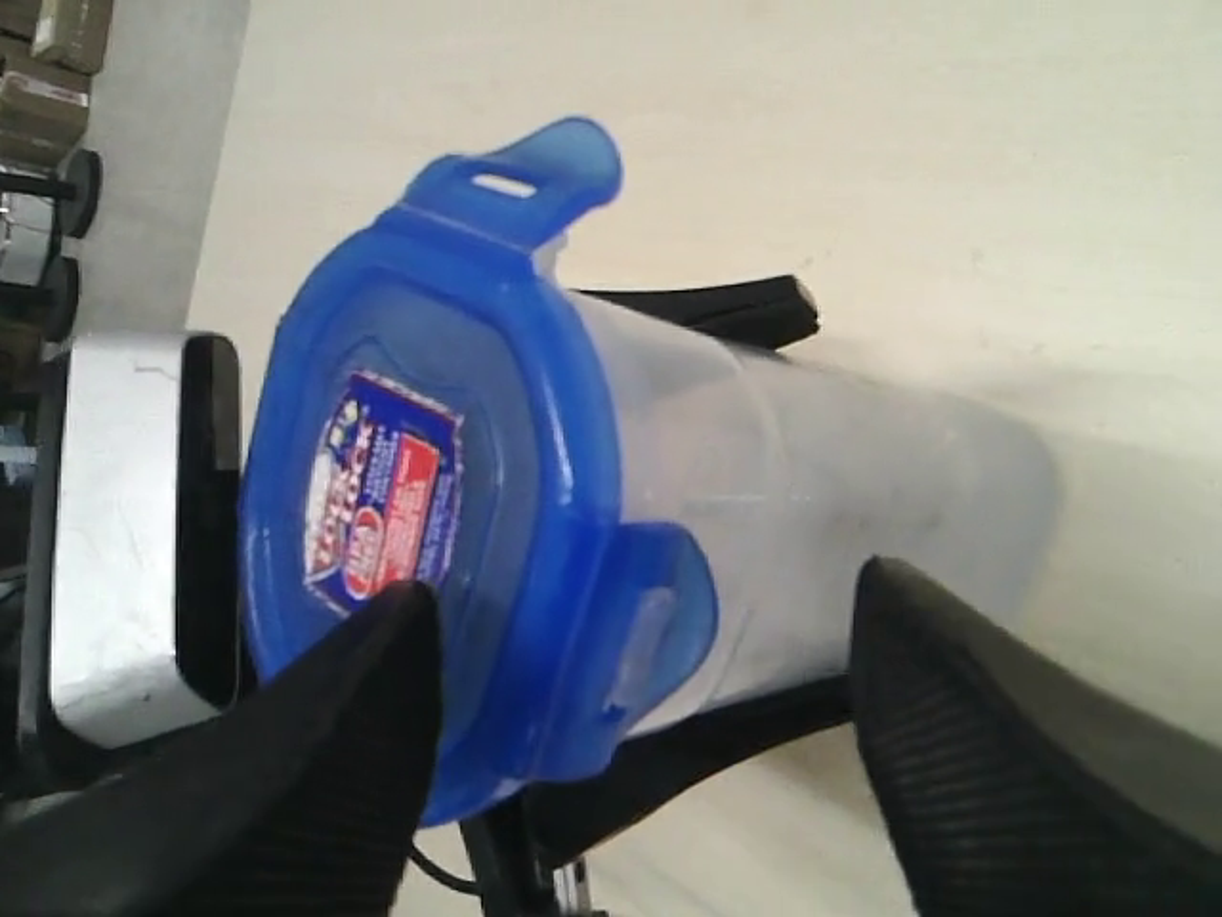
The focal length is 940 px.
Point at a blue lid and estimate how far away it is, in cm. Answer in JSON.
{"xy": [434, 440], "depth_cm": 12.6}
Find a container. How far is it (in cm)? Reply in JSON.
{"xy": [489, 430], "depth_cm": 11.7}
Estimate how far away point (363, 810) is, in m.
0.089
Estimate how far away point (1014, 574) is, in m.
0.246
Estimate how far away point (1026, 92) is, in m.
0.262
